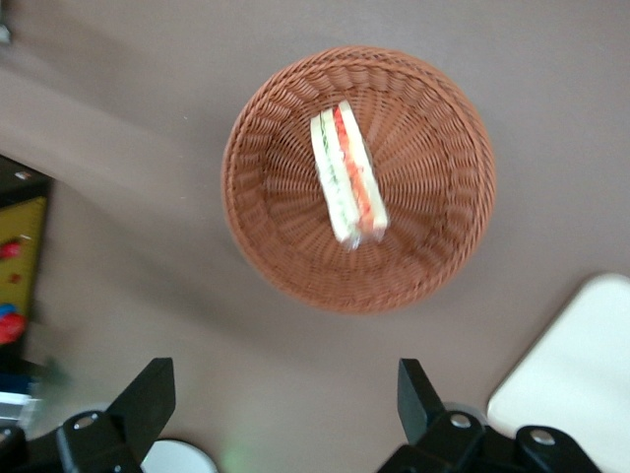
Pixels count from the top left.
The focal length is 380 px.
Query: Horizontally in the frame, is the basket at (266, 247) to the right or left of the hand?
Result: Left.
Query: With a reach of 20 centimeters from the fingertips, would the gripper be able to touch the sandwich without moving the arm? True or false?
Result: False.
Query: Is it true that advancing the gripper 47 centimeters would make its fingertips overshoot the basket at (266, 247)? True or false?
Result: True.
